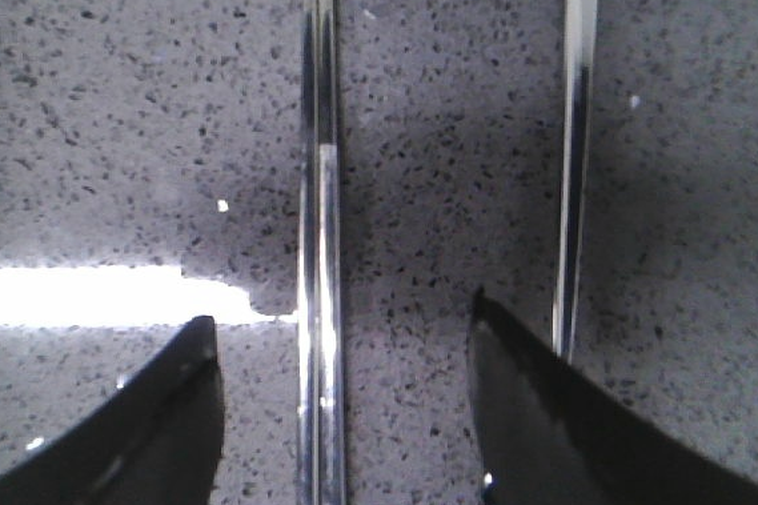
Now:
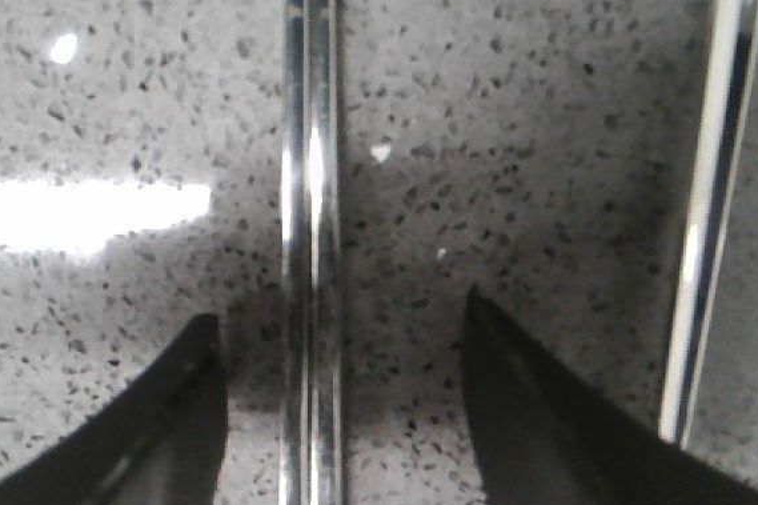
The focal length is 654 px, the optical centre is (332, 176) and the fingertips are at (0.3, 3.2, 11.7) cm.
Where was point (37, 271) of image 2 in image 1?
[131, 206]
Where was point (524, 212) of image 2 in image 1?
[460, 157]
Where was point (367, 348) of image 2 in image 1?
[358, 257]
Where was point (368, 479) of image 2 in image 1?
[360, 356]
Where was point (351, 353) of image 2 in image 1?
[347, 262]
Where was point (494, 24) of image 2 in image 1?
[434, 35]
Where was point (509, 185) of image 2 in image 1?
[449, 139]
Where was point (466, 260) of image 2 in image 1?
[424, 192]
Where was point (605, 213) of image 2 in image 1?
[512, 157]
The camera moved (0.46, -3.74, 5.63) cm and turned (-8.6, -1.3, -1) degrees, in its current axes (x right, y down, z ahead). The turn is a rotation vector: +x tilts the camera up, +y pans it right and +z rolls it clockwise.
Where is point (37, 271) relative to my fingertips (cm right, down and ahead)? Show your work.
In image 1: (131, 206)
Lens distortion: small
Without the rotation = (131, 206) rotated by (8.6, 1.3, 1) degrees = (147, 104)
Parallax in y = 104 − 271 = -167 px
Pixels from centre = 104 − 176 = -72 px
Depth = (focal length × move down − pixels from centre × move ahead) ÷ parallax = (654 × (-3.74) − (-72) × 5.63) ÷ (-167) = (-2445.96 − (-405.36)) ÷ (-167) = -2040.6 ÷ (-167) = 12.2 cm
Right of the camera = (x − centre x) × depth ÷ focal length = (37 − 332) × 12.2 ÷ 654 = -5.5 cm
Down from the camera = (y − centre y) × depth ÷ focal length = (271 − 176) × 12.2 ÷ 654 = 1.8 cm
From the fingertips = (right, down, depth) − fingertips = (-5.5, 1.8, 12.2) − (0.3, 3.2, 11.7) = (-5.8, -1.4, 0.5) cm
Between the fingers? no
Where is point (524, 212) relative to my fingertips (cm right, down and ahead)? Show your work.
In image 1: (460, 157)
Lens distortion: small
Without the rotation = (460, 157) rotated by (8.6, 1.3, 1) degrees = (479, 60)
Parallax in y = 60 − 212 = -152 px
Pixels from centre = 60 − 176 = -116 px
Depth = (focal length × move down − pixels from centre × move ahead) ÷ parallax = (654 × (-3.74) − (-116) × 5.63) ÷ (-152) = (-2445.96 − (-653.08)) ÷ (-152) = -1792.88 ÷ (-152) = 11.8 cm
Right of the camera = (x − centre x) × depth ÷ focal length = (524 − 332) × 11.8 ÷ 654 = 3.5 cm
Down from the camera = (y − centre y) × depth ÷ focal length = (212 − 176) × 11.8 ÷ 654 = 0.6 cm
From the fingertips = (right, down, depth) − fingertips = (3.5, 0.6, 11.8) − (0.3, 3.2, 11.7) = (3.2, -2.6, 0.1) cm
Between the fingers? no
